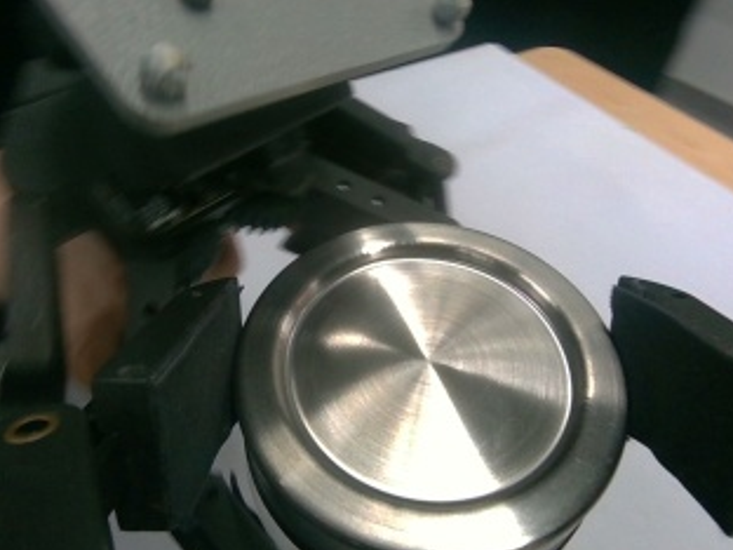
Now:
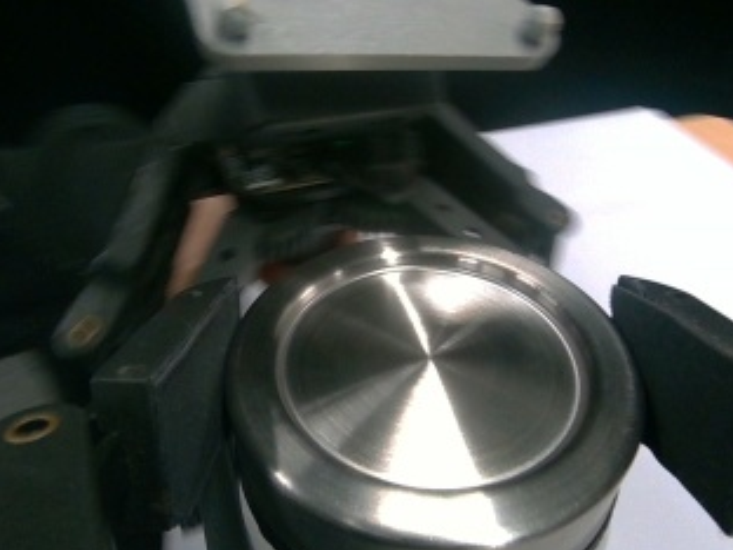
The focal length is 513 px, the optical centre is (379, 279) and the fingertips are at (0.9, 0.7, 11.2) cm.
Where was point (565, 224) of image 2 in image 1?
[450, 169]
